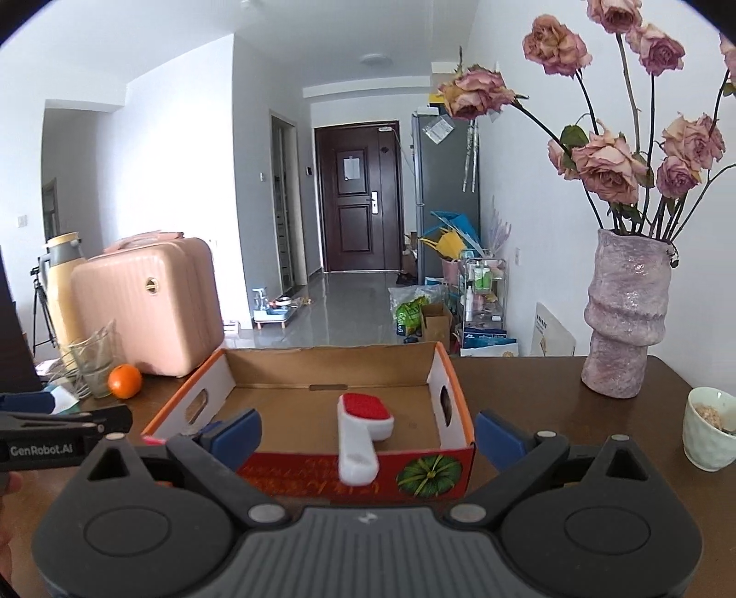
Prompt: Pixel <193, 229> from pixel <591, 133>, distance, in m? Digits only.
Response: 3.06

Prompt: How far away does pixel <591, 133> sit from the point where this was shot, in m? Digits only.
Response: 0.24

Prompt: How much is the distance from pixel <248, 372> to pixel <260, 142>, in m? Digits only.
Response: 3.12

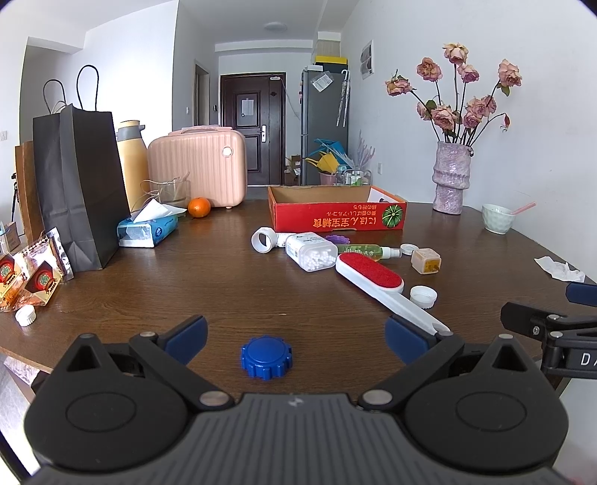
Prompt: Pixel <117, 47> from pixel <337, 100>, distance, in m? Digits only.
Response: 2.79

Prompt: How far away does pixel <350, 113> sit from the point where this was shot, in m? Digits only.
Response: 3.01

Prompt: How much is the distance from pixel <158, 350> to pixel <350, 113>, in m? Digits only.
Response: 3.42

